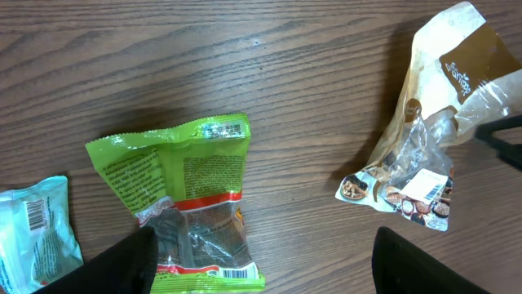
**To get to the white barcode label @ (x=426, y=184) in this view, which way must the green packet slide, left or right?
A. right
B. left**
A

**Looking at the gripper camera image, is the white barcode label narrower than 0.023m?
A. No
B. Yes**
A

